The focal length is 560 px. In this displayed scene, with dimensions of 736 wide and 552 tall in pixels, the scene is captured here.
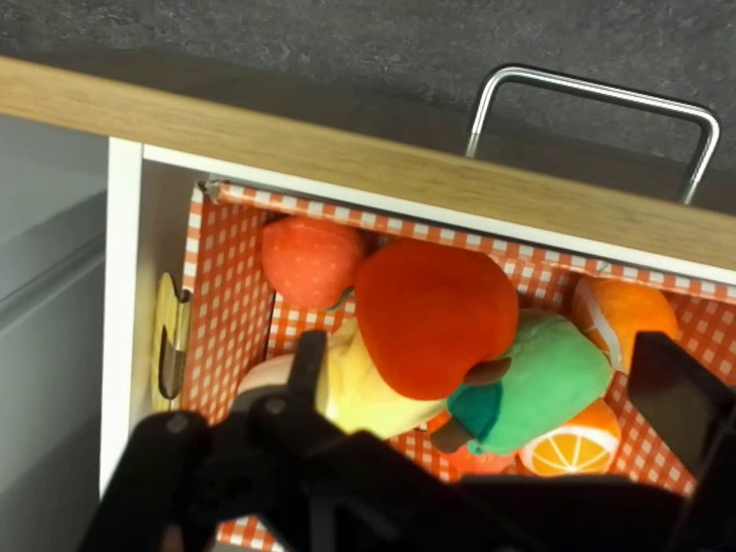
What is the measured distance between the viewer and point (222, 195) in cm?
22.5

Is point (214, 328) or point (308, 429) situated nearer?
point (308, 429)

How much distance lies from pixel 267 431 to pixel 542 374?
197mm

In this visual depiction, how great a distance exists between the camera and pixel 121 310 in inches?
10.06

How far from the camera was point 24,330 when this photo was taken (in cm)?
39.9

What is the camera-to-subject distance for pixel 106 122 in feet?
0.627

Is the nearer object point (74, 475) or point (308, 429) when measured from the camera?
point (308, 429)

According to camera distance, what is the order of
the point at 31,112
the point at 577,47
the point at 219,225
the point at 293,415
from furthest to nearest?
1. the point at 577,47
2. the point at 219,225
3. the point at 31,112
4. the point at 293,415

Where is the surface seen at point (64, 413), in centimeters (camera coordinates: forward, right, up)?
(48.7, -26.4, -11.9)

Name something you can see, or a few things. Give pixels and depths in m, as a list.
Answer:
- green toy (543, 383): 0.274 m
- box (224, 300): 0.267 m
- orange plush toy (435, 314): 0.246 m

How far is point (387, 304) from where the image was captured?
0.253 meters

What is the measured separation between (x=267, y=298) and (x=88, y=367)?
0.939 ft

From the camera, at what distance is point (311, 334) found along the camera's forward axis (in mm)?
151

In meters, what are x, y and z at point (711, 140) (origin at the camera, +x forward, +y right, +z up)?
(0.249, 0.152, 0.060)

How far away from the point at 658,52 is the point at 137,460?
3.421 ft

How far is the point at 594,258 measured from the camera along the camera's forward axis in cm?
22.6

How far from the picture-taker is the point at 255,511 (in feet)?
0.387

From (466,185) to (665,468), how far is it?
0.685ft
